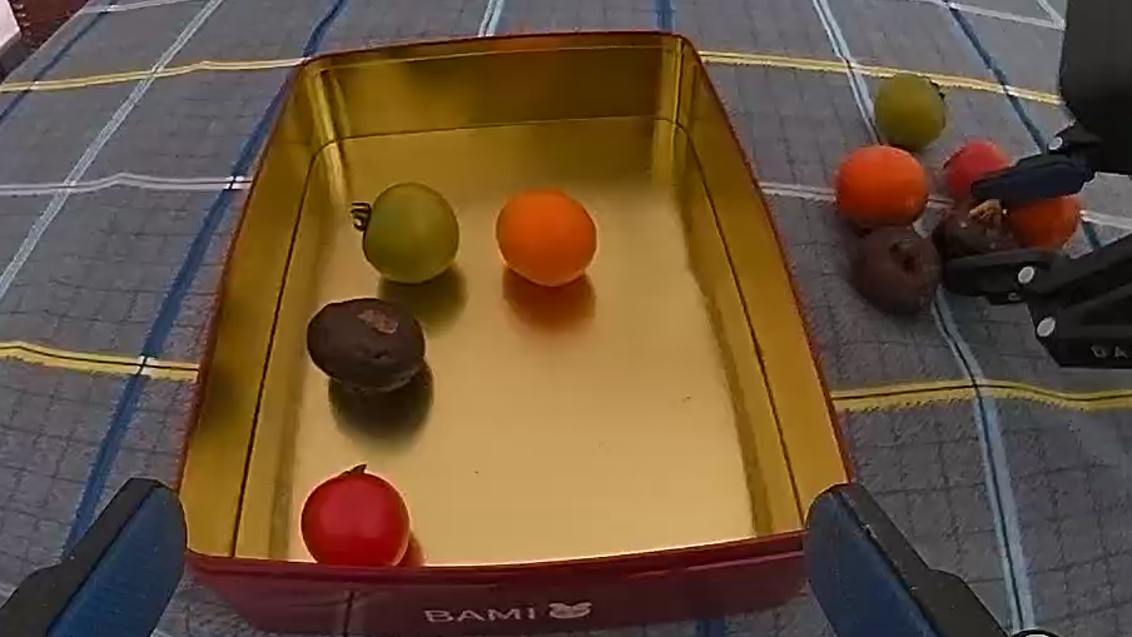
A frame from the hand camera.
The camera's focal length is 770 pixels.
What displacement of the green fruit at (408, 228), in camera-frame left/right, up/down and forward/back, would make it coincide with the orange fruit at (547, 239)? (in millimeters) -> right 50 mm, down 4 mm, back 3 mm
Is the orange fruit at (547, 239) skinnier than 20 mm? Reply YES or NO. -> NO
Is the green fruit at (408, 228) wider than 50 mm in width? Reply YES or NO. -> NO
